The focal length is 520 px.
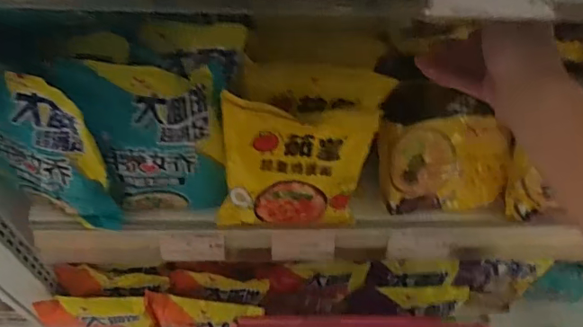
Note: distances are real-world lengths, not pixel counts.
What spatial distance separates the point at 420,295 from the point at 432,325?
12.5cm

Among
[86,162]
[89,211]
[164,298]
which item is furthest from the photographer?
[164,298]

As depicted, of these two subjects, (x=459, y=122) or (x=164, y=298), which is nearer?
(x=459, y=122)

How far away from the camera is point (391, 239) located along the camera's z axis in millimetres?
580

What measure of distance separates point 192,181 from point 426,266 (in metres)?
0.445

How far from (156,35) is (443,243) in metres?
0.376

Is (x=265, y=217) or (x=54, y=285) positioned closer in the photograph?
(x=265, y=217)

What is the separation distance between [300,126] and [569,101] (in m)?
0.218

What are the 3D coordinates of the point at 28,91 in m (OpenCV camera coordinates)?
(-0.225, -0.062, 0.444)

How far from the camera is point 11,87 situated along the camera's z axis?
440 millimetres

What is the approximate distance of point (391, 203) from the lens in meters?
0.552

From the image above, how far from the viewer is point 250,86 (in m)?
0.500

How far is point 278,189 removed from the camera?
500 millimetres

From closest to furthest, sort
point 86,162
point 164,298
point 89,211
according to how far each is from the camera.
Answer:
1. point 86,162
2. point 89,211
3. point 164,298

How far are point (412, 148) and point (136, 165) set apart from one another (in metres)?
0.277

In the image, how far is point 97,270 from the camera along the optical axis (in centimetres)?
73.1

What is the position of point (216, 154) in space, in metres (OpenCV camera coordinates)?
(-0.072, -0.008, 0.495)

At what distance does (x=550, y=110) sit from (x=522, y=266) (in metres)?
0.540

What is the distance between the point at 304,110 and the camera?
0.523 m

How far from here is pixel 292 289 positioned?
76.9 cm

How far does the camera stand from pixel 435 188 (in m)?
0.550

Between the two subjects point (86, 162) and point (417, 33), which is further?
point (417, 33)

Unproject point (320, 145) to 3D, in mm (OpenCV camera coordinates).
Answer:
(27, -16, 479)
